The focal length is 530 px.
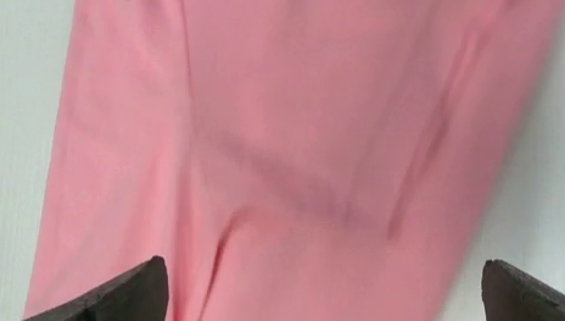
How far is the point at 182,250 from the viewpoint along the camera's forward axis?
0.861 ft

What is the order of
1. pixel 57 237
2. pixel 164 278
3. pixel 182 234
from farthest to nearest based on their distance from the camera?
1. pixel 57 237
2. pixel 182 234
3. pixel 164 278

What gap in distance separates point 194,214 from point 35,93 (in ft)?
0.364

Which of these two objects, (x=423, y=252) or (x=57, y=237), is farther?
(x=57, y=237)

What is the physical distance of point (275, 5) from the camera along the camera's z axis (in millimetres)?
237

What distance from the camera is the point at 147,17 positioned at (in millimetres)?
263

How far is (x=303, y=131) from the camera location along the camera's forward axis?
0.235 meters

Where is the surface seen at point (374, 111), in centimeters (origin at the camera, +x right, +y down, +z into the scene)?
(3.9, -2.0, 22.2)

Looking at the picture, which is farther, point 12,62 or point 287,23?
point 12,62

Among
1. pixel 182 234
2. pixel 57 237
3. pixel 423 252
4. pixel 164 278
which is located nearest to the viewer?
pixel 164 278

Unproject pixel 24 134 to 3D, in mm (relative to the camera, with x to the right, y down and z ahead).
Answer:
(-137, -13, 298)

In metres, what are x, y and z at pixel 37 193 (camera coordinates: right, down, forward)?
(-0.131, 0.018, 0.297)

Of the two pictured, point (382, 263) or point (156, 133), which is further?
point (156, 133)

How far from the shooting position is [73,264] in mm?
289

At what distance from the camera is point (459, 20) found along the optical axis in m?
0.207

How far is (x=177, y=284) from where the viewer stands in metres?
0.264

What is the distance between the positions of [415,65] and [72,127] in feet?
0.584

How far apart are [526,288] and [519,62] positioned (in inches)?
4.58

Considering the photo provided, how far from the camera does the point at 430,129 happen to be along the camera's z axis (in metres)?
0.212

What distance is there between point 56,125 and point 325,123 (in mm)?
148

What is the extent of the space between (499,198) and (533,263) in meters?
0.029

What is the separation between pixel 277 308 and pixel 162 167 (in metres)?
0.088

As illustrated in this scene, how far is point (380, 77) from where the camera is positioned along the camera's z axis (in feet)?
0.723
